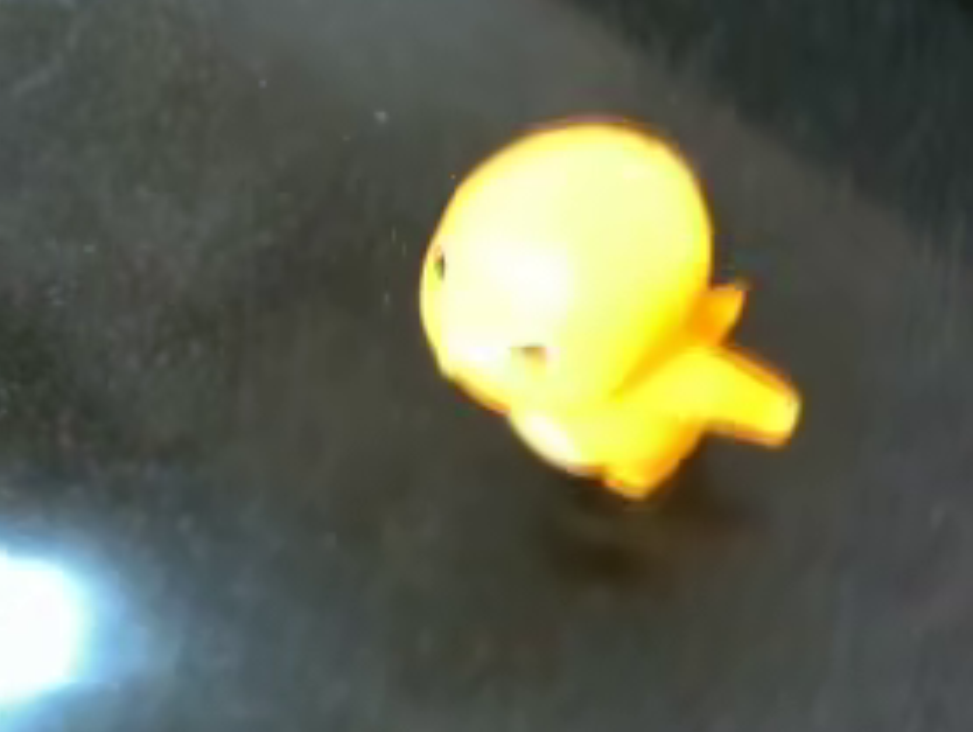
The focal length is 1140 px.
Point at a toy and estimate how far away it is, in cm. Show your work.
Location: (582, 313)
Opposite edges: (457, 384), (710, 264)
Apparent size = √((710 - 457)² + (384 - 264)²) = 280 px
Physical size ≈ 6.5 cm
Distance = focal length · physical size / apparent size = 1140 · 6.5 / 280 = 26.5 cm
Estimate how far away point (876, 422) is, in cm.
35.4
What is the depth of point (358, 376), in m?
0.388
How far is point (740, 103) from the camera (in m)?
0.408
